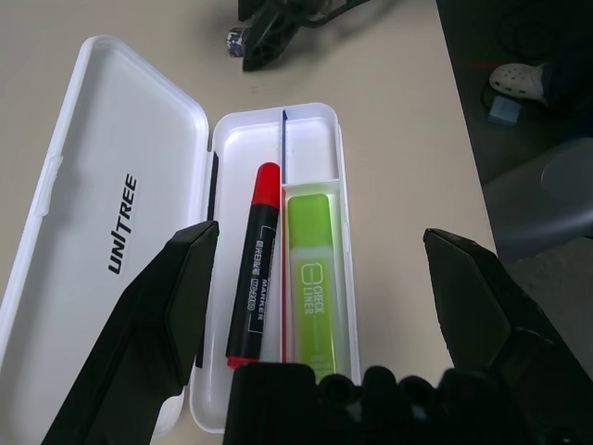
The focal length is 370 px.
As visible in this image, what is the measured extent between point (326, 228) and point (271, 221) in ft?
0.110

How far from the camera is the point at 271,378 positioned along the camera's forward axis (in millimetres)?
63

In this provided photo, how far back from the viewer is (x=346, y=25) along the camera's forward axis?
29.7 centimetres

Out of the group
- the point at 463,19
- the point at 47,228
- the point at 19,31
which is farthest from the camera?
the point at 463,19

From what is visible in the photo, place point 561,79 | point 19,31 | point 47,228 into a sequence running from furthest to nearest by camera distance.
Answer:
1. point 561,79
2. point 19,31
3. point 47,228

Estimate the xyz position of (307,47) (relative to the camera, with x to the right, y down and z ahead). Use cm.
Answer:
(0.8, -14.3, 29.5)

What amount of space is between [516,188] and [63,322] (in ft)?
1.337

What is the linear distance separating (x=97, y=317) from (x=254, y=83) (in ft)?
0.673

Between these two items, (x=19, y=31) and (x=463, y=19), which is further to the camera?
(x=463, y=19)

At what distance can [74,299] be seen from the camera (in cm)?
15.9

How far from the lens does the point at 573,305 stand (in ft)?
2.844

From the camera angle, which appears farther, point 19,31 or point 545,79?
point 545,79

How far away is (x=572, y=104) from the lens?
41.23 inches

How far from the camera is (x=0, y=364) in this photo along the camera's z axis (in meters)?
0.130

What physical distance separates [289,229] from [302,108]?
3.54 inches

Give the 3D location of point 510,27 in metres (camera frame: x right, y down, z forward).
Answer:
(0.748, -0.692, 1.278)

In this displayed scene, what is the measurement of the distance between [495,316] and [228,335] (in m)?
0.155

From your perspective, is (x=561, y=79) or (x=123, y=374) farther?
(x=561, y=79)

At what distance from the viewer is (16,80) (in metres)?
0.346

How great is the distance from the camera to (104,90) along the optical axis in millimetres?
193

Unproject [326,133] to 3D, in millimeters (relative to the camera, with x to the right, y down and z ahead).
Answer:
(20, -62, 253)

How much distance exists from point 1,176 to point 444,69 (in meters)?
0.356

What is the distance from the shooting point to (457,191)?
0.222 meters
